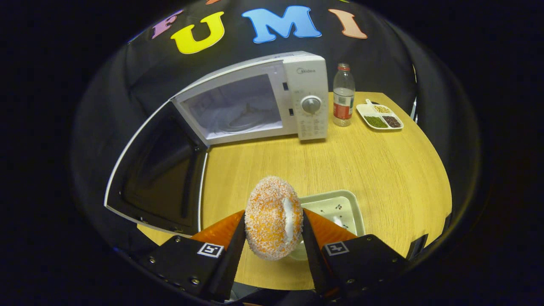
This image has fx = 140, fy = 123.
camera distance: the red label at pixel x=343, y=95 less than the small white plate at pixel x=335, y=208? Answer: No.
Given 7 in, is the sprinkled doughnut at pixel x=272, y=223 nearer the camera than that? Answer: Yes.
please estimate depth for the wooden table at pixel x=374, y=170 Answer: 25.8 cm.
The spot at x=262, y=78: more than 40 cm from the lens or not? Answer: No.
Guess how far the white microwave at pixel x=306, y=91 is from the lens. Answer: 24.1 cm.
